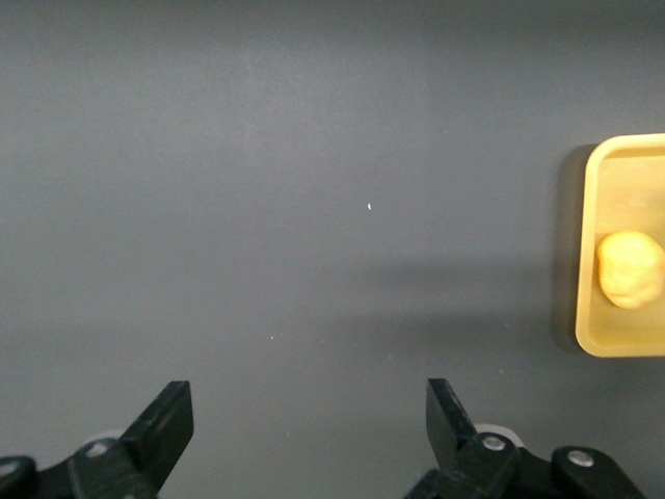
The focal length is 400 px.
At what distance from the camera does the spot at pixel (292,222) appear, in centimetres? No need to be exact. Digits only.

50

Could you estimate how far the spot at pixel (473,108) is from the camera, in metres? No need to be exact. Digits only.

0.47

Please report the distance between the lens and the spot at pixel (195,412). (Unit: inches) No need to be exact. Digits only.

22

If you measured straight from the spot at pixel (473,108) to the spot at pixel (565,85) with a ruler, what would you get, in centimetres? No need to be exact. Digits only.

11

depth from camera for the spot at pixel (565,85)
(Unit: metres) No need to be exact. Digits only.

0.46

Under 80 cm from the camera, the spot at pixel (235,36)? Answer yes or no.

yes

